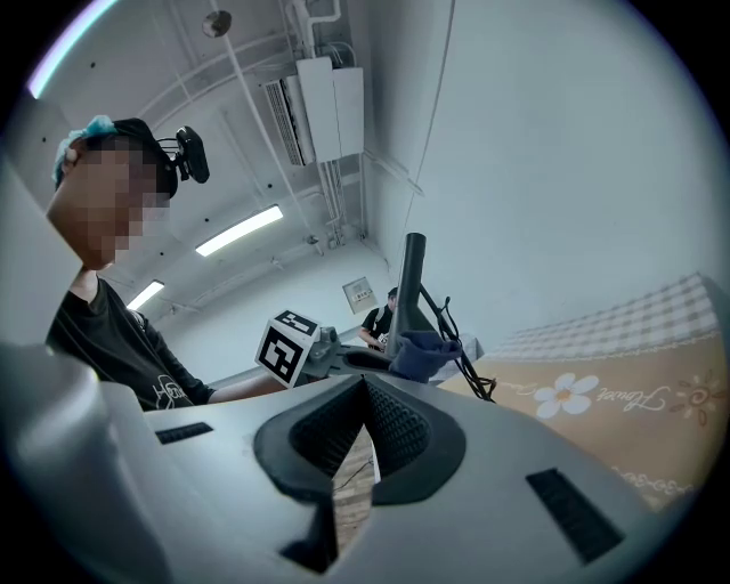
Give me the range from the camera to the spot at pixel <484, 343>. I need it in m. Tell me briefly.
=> About 1.34 meters from the camera.
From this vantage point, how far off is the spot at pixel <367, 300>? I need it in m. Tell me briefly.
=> Looks like 3.01 meters.
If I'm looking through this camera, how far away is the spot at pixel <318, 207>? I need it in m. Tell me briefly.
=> The depth is 2.50 meters.
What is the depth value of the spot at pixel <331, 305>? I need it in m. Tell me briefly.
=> 2.99 meters from the camera.
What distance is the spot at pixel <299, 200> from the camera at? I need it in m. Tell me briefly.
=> 2.17 meters.
